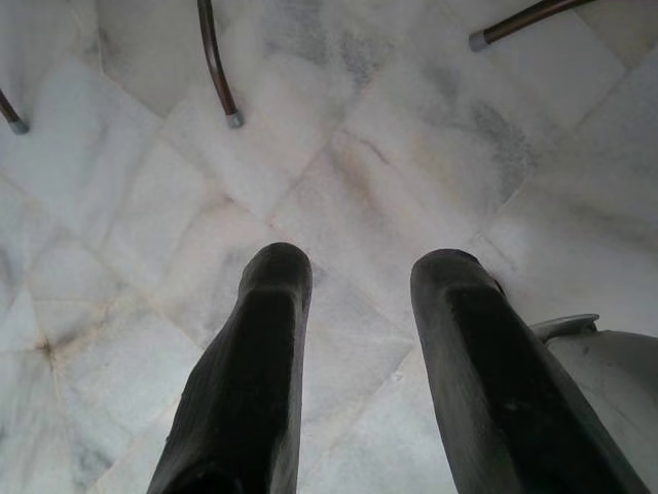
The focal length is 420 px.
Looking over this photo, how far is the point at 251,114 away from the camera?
0.66 metres

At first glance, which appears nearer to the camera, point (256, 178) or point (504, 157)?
point (504, 157)

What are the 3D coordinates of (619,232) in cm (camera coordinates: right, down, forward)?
(38.4, -1.7, 55.0)

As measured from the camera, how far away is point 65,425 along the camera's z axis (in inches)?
29.66

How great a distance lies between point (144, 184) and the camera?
70.5cm

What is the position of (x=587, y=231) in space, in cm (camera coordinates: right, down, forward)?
(34.6, -1.9, 55.9)

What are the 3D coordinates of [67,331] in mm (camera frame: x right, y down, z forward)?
(-474, 156, 748)

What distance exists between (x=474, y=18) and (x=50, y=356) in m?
0.90

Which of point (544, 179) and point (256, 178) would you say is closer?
point (544, 179)

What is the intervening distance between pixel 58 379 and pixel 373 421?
575 millimetres

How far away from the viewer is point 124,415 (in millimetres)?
723

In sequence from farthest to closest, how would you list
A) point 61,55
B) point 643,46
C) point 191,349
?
1. point 61,55
2. point 191,349
3. point 643,46

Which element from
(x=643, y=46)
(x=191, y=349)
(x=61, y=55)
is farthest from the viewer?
(x=61, y=55)

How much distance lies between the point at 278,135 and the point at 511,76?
0.35 m

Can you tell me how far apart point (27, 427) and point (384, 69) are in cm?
89.1

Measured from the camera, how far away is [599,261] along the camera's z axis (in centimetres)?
55.6

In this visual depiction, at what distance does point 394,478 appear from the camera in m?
0.62

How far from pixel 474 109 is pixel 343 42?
0.22m

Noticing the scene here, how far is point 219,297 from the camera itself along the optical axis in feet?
2.22

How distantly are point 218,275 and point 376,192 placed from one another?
28.5 centimetres

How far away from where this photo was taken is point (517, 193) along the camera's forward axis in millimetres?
577

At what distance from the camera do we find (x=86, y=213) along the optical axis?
28.93 inches

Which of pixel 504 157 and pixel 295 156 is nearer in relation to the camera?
pixel 504 157
